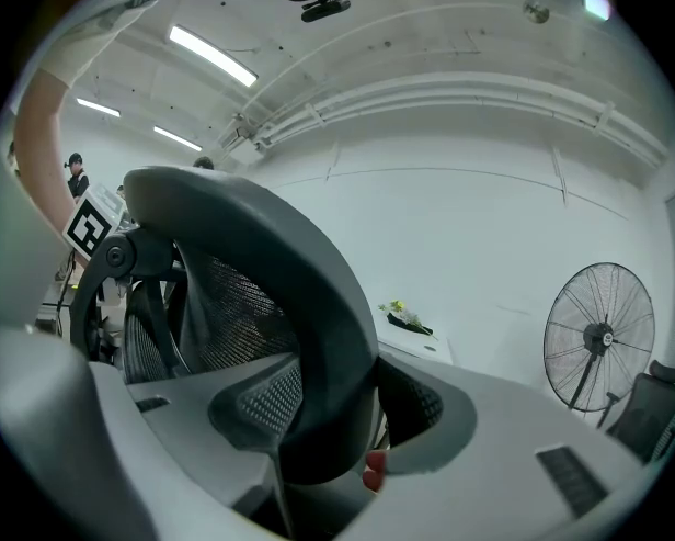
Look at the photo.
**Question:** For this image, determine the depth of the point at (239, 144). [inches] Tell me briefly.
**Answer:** The point at (239, 144) sits 106.3 inches from the camera.

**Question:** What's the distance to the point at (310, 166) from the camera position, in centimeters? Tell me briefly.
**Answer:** The range from the camera to the point at (310, 166) is 238.7 centimeters.

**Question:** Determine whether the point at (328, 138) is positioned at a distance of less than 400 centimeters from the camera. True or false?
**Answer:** true

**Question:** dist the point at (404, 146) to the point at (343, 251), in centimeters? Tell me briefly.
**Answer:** The estimated distance from the point at (343, 251) to the point at (404, 146) is 144.8 centimeters.

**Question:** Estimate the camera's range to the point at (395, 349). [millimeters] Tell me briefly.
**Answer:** The distance between the lens and the point at (395, 349) is 829 millimeters.

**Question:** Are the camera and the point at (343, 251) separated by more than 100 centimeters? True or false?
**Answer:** true

